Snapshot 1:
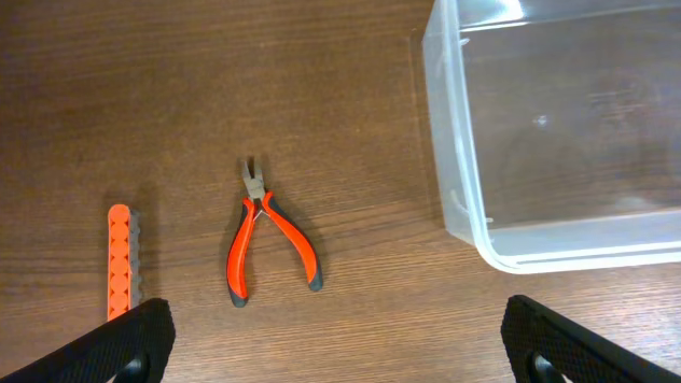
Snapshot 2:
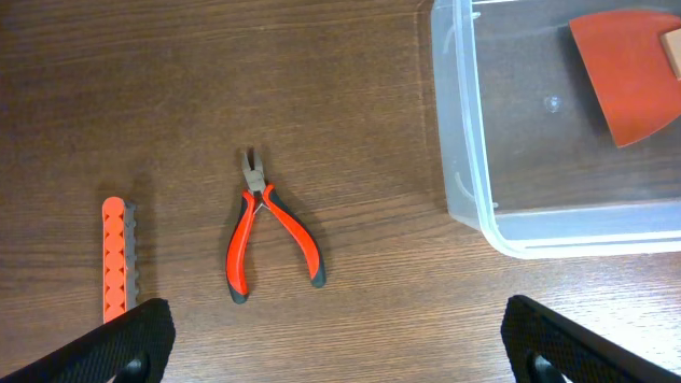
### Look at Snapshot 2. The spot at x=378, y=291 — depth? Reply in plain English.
Looks like 261 mm.

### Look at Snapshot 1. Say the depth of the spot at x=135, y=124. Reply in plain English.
Close to 281 mm.

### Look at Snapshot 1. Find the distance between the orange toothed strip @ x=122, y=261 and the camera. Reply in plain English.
It's 253 mm away.

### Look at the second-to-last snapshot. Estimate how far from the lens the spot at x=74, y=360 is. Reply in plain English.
Around 62 mm.

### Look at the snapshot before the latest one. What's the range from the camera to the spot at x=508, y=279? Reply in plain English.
That's 268 mm.

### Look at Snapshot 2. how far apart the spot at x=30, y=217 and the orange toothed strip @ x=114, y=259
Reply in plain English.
They're about 89 mm apart.

